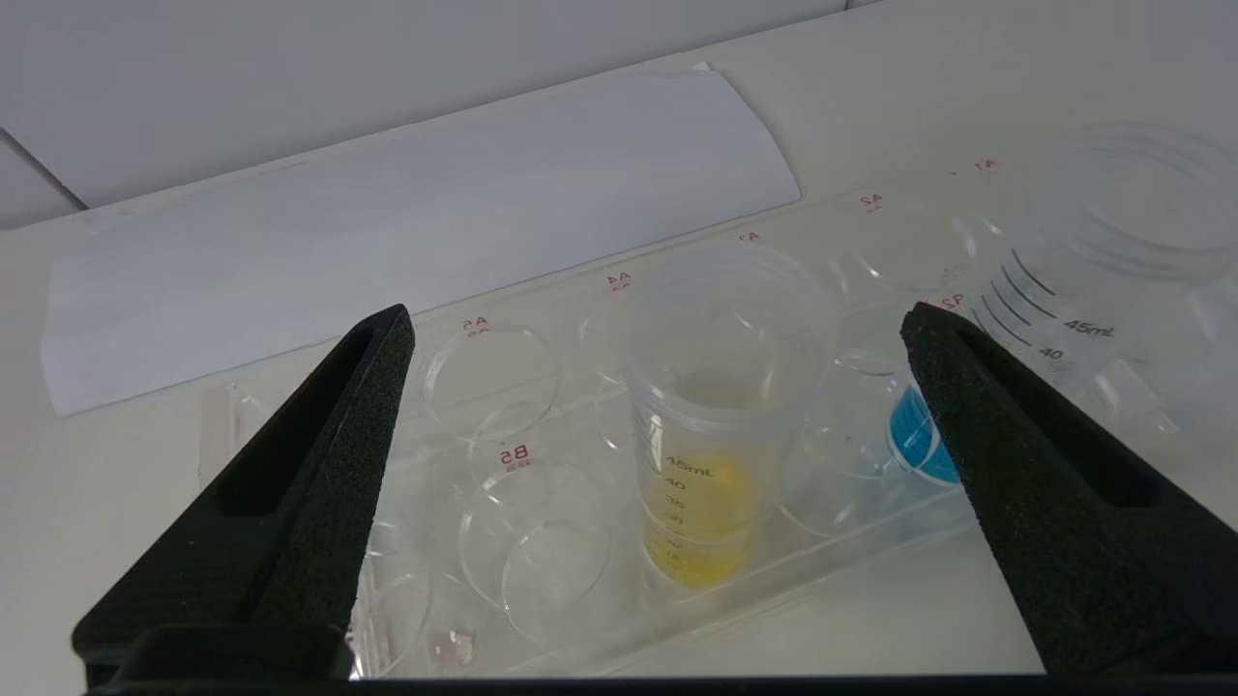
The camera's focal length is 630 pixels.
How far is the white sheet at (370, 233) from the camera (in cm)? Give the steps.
Actual span ≈ 31.4 cm
Edge pixels: (45, 329), (758, 119)
Apparent span = √((758 - 45)² + (329 - 119)²) = 743 px
Depth = focal length · actual span / apparent span = 630 · 31.4 / 743 = 26.6 cm
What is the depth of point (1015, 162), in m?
0.274
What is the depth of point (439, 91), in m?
0.301
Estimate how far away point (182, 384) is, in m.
0.232
